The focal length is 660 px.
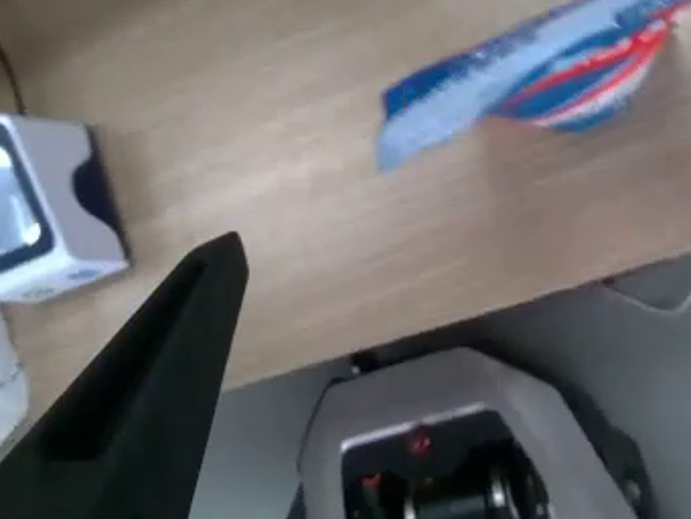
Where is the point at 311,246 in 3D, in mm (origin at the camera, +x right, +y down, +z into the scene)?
(-21, -9, 459)

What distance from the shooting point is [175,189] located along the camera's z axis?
0.503 meters

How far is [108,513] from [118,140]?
1.566ft

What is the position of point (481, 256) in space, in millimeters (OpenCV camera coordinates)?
(87, -2, 411)

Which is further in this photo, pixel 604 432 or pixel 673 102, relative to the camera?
pixel 604 432

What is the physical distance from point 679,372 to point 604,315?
15.8 centimetres

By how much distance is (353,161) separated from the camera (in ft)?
1.457

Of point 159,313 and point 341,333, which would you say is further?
point 341,333

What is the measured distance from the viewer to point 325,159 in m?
0.453

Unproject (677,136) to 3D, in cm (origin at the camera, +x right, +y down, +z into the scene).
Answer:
(19.3, -7.2, 36.1)

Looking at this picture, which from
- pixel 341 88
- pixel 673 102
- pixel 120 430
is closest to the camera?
pixel 120 430

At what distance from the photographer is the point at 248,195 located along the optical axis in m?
0.478

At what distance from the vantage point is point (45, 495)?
7.9cm

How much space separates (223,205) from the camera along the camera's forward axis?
0.486 meters

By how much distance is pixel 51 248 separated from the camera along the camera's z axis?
0.472 metres

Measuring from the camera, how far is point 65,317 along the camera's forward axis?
548mm

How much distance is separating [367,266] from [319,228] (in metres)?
0.043

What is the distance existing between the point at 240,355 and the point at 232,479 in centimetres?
94.3

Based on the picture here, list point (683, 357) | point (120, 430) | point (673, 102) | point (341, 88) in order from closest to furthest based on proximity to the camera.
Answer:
point (120, 430)
point (673, 102)
point (341, 88)
point (683, 357)

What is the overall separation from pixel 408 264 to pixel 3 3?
0.385m

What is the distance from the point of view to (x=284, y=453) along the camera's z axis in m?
1.291

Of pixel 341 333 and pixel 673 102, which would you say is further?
pixel 341 333

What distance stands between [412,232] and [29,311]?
1.060 ft
